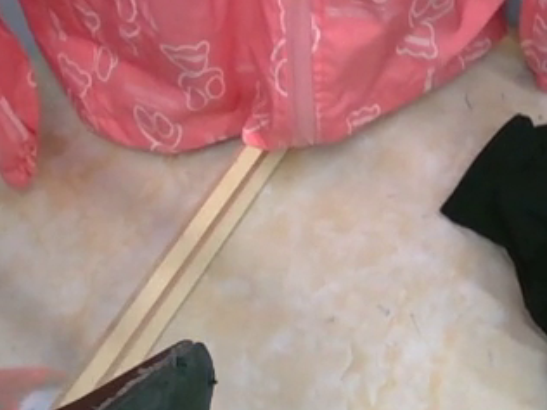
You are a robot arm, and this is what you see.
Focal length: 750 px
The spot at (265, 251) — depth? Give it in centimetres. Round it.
56 cm
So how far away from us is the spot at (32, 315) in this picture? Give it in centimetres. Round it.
58 cm
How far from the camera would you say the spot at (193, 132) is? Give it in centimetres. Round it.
59 cm
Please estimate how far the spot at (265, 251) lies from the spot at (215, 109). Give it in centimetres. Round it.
11 cm
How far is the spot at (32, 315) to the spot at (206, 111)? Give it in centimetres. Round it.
20 cm
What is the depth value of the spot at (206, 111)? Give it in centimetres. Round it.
57 cm
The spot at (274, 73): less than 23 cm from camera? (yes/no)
no
